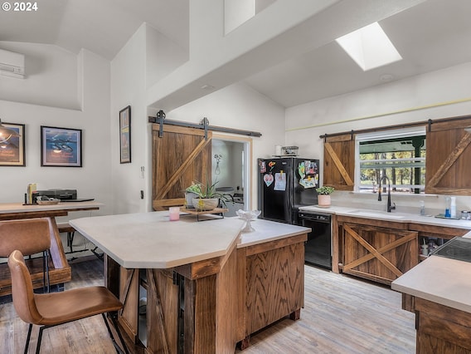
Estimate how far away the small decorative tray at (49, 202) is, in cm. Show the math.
Endpoints: (36, 201), (60, 201)
True size ≈ 30.0 cm
Size in pixels = 60 - 36 = 24 px
Focal length ≈ 270 px
Depth = focal length * true size / size in pixels = 270 * 30.0 / 24 = 337.5 cm
